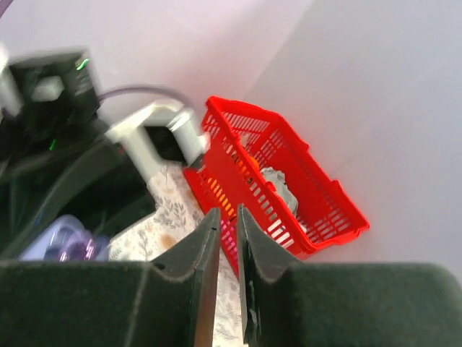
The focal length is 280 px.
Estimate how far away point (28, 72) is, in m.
0.239
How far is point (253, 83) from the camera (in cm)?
98.9
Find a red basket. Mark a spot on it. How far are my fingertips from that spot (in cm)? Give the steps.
Where the fingertips would meet: pixel (228, 213), depth ≈ 14.9 cm
Red basket: pixel (229, 181), depth ≈ 67.3 cm
Ahead = object depth - fingertip depth = 67.3 - 14.9 = 52.4 cm
Right of the fingertips ≈ -0.2 cm
Down from the fingertips ≈ -0.9 cm
Straight-line distance = √(ahead² + right² + down²) = √(52.4² + (-0.2)² + (-0.9)²) = 52.4 cm
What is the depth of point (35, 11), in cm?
56.1
